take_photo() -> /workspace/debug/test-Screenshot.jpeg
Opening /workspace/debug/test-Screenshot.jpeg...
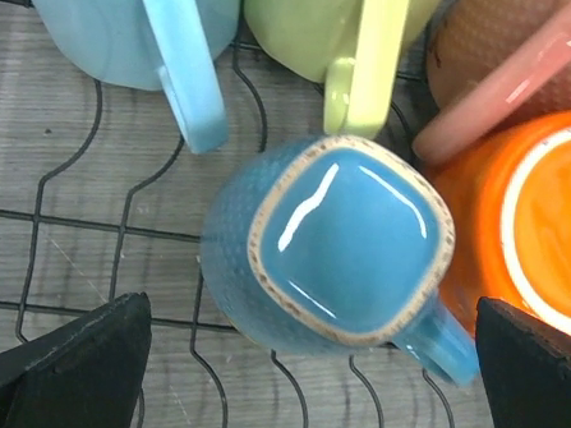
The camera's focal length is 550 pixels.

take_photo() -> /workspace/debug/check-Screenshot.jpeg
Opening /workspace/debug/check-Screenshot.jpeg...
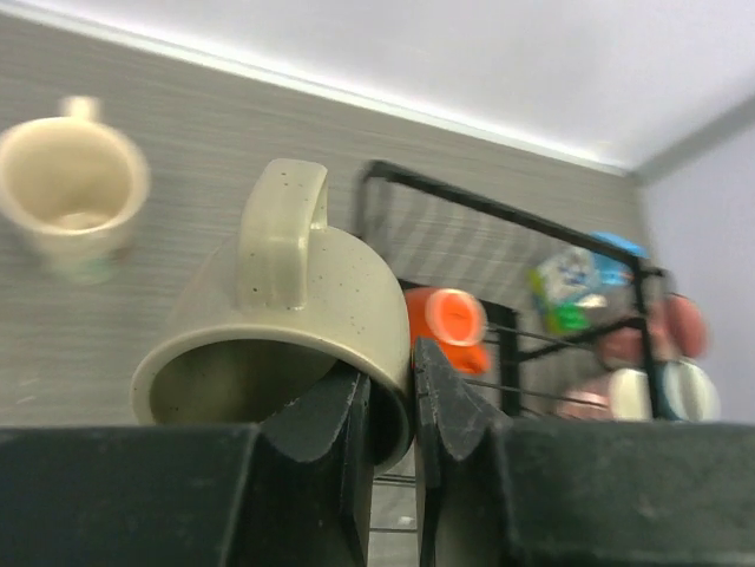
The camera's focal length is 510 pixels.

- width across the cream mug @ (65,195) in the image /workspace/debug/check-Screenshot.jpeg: 9.9 centimeters
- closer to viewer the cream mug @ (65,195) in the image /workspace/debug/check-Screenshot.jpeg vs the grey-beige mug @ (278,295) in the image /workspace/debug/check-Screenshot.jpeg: the grey-beige mug
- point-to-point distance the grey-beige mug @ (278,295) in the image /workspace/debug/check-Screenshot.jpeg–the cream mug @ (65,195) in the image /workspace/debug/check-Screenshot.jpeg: 43.1 centimeters
